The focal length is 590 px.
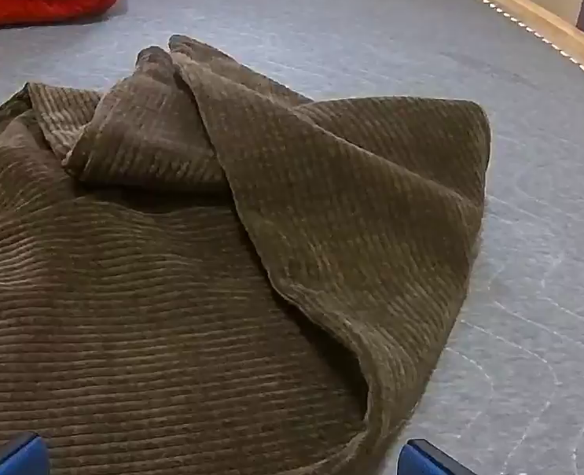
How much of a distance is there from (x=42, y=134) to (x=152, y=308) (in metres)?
0.222

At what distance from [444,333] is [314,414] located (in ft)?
0.341

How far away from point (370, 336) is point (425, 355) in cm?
3.8

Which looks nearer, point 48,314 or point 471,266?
point 48,314

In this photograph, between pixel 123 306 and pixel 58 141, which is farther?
pixel 58 141

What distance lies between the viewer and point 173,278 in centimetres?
34.8

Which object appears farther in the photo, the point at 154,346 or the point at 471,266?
the point at 471,266

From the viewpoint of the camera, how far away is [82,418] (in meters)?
0.261

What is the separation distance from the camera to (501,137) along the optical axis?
0.633m

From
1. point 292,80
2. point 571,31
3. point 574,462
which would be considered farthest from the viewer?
point 571,31

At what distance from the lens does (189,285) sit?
345 mm

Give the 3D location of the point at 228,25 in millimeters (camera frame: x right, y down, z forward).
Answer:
(-88, -317, 837)

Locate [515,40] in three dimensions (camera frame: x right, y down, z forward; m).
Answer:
(0.438, -0.392, 1.056)

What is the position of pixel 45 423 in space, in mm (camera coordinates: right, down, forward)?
(-117, 87, 255)

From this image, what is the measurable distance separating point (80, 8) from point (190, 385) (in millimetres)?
733

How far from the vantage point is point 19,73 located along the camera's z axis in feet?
2.082

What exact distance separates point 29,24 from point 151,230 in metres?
0.619

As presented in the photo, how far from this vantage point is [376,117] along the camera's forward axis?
1.411ft

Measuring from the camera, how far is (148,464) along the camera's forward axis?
0.817 feet

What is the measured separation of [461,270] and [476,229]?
42 mm

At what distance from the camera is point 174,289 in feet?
1.116

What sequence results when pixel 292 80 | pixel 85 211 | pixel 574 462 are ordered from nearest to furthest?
pixel 574 462 → pixel 85 211 → pixel 292 80

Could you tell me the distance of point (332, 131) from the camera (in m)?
0.420
